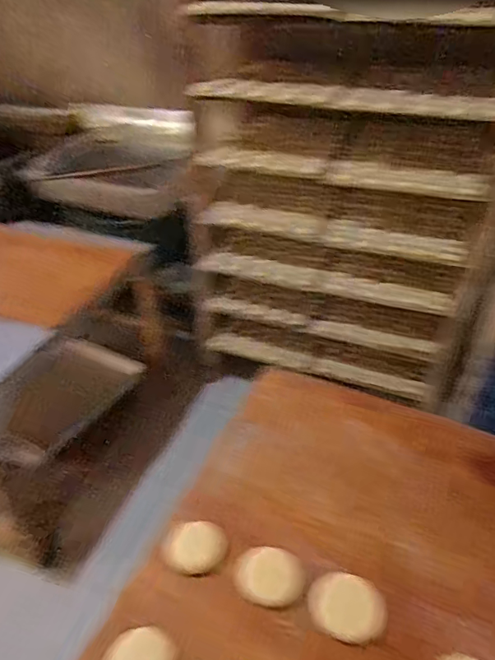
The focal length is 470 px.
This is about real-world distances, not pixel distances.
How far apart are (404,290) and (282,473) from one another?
3.664ft

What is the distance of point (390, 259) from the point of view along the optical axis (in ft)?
5.220

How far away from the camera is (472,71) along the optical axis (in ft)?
3.922

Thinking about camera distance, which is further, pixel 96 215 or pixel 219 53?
pixel 96 215

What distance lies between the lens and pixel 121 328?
1738 millimetres

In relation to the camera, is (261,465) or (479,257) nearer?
(261,465)

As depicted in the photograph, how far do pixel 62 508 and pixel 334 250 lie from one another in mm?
1340

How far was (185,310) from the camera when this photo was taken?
187.8cm

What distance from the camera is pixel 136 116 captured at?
209.9 cm

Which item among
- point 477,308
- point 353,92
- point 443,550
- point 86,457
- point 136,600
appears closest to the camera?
point 136,600

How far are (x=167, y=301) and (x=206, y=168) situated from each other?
519 millimetres

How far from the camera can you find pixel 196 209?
5.551 feet

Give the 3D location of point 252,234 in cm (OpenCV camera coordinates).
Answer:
(2.0, -35.0, 173.6)

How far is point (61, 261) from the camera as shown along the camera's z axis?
71.02 inches

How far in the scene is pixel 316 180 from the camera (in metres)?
1.581

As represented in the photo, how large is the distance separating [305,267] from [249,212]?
0.943 ft

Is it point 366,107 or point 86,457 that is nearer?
point 366,107

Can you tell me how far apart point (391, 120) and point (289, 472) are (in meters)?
1.165

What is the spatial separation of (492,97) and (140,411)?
5.198ft

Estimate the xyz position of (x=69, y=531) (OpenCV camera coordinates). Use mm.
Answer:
(-634, 716, 1680)

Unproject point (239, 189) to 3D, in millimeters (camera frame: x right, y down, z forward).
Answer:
(-27, -493, 1659)

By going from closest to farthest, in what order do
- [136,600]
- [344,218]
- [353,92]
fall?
[136,600] < [353,92] < [344,218]

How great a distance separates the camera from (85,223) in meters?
1.937
